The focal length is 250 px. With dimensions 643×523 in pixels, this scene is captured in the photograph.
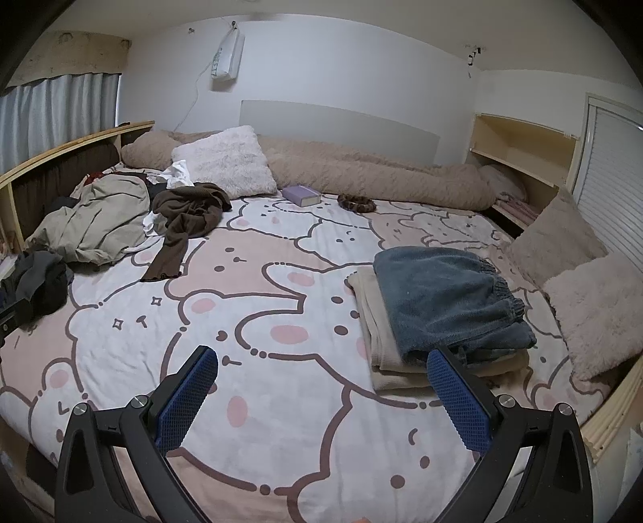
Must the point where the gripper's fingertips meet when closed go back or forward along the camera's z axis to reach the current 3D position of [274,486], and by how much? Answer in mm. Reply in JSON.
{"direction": "forward", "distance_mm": 69}

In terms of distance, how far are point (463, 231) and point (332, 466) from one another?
100.0cm

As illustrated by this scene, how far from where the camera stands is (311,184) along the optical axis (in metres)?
1.015

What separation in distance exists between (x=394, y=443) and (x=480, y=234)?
978 mm

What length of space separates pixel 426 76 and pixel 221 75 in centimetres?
112.0

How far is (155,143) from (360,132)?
1.058 meters

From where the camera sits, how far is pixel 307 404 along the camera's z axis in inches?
11.81

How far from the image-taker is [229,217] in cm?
74.6

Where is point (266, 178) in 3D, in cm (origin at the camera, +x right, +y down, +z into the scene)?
(-22.9, -39.1, 91.8)

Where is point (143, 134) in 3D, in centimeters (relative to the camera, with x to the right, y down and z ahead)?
(-87.2, -68.2, 81.0)

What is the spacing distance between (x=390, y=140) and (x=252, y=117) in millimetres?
772

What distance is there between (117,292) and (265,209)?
0.564 meters

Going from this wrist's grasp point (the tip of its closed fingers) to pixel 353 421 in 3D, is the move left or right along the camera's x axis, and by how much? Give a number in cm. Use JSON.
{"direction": "right", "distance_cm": 3.7}

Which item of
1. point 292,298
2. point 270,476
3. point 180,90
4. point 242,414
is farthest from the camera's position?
point 180,90

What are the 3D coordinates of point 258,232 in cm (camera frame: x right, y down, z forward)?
(-19.0, -12.7, 69.0)

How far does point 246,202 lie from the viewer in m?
0.875

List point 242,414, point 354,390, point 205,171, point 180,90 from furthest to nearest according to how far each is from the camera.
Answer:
point 180,90 → point 205,171 → point 354,390 → point 242,414

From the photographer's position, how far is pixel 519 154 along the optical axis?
1103 mm

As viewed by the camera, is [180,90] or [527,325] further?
[180,90]

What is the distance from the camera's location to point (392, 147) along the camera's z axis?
1243 millimetres

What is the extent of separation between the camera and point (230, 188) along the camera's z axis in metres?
0.838

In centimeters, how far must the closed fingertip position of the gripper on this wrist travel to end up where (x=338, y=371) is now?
25.0

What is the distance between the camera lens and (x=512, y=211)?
1.001 m

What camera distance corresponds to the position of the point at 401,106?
3.626 ft

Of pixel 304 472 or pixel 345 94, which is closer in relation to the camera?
pixel 304 472

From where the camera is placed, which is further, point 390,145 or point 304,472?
point 390,145

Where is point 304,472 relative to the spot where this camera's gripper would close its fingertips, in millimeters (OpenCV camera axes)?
(-23, 188, 89)
